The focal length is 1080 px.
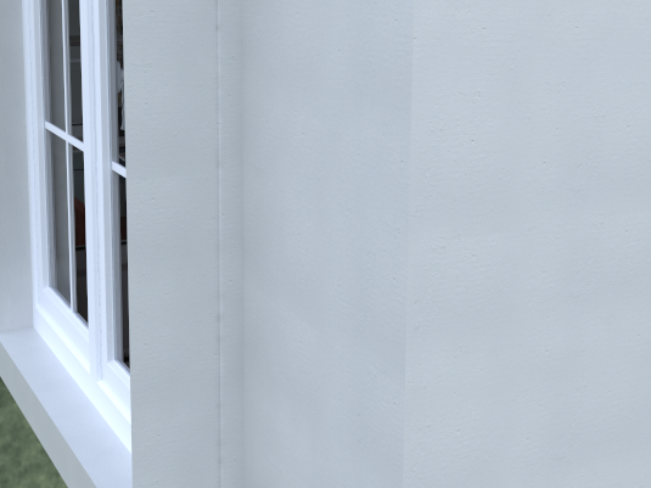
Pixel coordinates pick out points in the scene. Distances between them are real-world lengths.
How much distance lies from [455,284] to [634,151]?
45 cm

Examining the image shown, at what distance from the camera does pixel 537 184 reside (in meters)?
1.92

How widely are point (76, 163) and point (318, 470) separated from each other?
2.65 meters

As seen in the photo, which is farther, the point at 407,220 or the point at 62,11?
the point at 62,11

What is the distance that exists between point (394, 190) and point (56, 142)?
2169mm

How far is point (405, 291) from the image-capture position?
185cm

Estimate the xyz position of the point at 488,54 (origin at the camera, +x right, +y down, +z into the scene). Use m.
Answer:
(0.28, -0.32, 1.80)

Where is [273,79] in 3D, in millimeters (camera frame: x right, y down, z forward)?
(-109, -339, 2222)

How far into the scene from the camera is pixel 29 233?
148 inches

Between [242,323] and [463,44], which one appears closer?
[463,44]

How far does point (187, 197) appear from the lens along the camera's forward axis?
2.37 m

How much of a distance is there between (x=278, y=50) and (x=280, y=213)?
1.11 ft

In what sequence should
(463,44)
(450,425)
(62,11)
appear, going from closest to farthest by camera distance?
1. (463,44)
2. (450,425)
3. (62,11)

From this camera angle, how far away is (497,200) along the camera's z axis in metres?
1.89

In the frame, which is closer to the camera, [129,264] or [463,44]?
[463,44]

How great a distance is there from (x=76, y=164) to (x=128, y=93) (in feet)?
7.85

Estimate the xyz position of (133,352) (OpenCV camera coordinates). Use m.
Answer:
(-0.41, 0.23, 2.41)

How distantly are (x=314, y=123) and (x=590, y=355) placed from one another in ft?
2.29

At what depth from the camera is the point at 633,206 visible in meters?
2.05

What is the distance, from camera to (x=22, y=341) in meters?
3.73

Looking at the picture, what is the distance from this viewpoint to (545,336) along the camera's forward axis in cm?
202

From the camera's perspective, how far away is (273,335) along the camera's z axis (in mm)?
2371

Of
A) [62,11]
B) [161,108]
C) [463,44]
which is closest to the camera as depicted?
[463,44]
